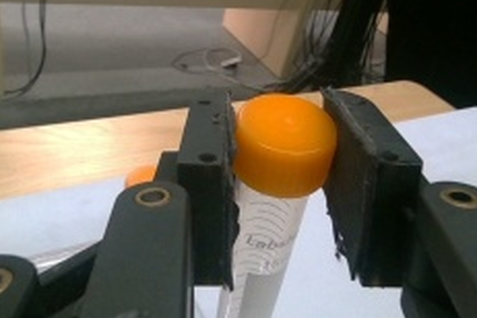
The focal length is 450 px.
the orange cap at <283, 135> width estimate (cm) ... 2
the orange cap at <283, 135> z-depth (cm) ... 9
